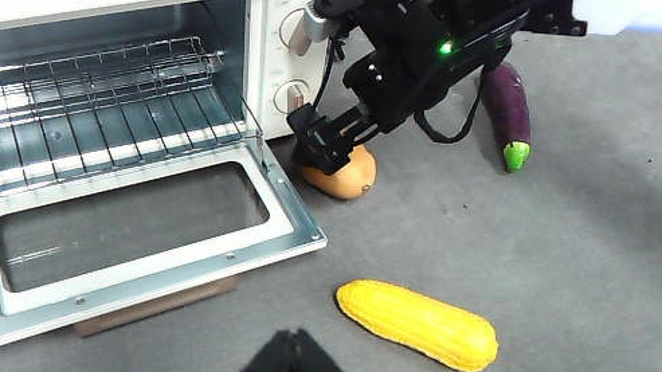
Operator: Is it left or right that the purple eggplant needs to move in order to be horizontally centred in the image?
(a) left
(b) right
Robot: a
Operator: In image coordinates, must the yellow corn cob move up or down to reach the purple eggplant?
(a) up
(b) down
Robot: a
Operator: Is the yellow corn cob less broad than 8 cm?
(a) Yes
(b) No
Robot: a
